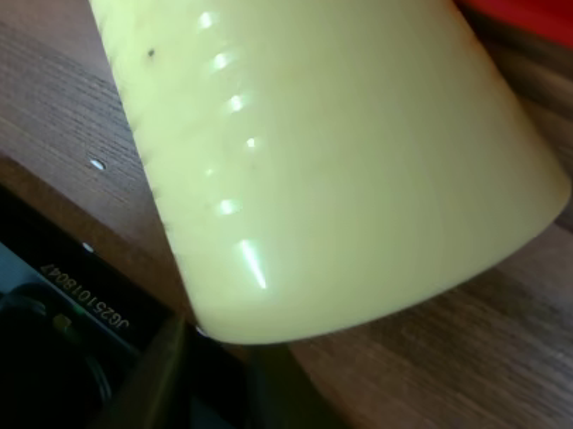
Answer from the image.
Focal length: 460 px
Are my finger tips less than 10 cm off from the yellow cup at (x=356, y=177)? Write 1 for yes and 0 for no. 1
